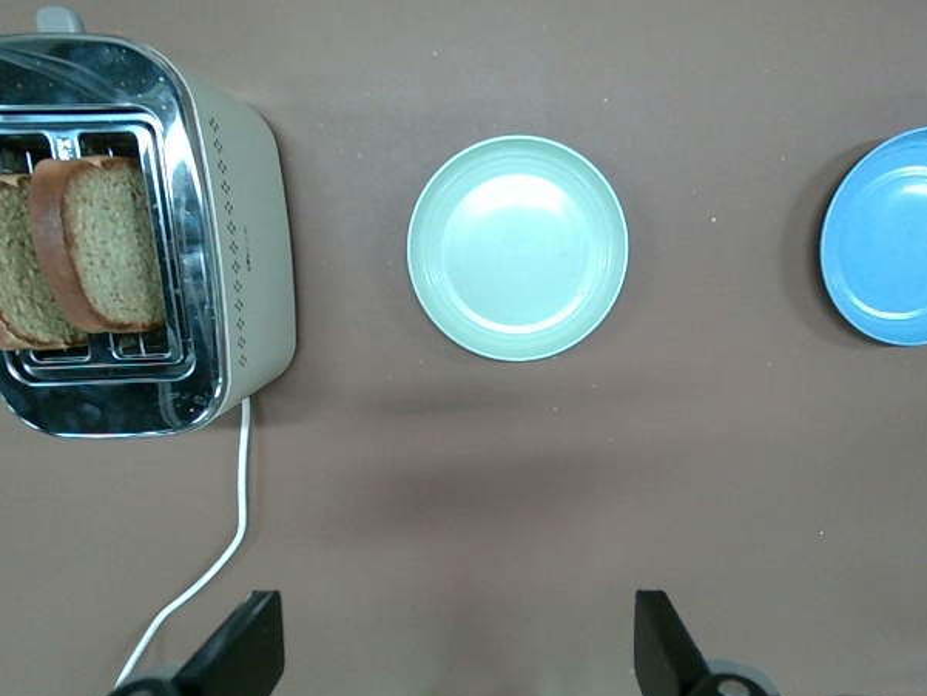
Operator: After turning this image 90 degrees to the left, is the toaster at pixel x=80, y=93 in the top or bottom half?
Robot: Bottom.
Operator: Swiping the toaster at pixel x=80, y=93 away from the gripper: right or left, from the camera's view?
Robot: Left.
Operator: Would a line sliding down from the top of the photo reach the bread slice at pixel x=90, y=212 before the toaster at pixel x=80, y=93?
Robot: No.
